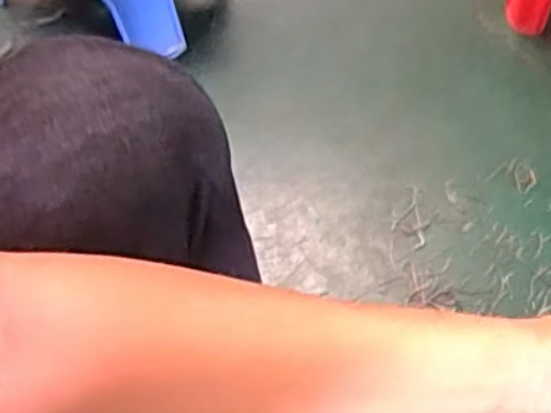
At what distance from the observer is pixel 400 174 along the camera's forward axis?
0.82 meters

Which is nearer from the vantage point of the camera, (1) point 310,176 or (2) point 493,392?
(2) point 493,392

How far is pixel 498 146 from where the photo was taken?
0.81 metres

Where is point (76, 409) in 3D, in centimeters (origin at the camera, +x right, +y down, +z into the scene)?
(-7.2, 7.5, 30.8)

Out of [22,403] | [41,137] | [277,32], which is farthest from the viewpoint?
[277,32]

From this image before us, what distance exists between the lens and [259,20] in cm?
92.9

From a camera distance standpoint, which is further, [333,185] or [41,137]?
[333,185]

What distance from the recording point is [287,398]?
31.0 centimetres

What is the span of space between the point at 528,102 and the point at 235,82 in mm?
310

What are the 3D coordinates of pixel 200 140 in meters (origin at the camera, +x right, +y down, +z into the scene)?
(-0.033, -0.030, 0.387)

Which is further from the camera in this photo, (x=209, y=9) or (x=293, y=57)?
(x=209, y=9)

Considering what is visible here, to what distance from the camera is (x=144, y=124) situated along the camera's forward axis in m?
0.36

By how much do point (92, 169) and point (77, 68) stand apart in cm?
4.3

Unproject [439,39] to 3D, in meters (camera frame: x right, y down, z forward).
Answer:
(0.181, -0.183, 0.875)

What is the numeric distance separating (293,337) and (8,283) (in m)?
0.11

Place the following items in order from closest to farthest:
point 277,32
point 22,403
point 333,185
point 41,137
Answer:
point 22,403, point 41,137, point 333,185, point 277,32

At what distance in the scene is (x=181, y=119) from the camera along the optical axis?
0.38 metres

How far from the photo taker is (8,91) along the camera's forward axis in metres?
0.37

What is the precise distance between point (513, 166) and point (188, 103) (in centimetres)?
50.7

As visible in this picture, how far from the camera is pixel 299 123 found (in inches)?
33.11

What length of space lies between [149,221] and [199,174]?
3.3 centimetres

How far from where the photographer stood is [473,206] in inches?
31.76

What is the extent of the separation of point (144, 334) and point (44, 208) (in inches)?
3.27
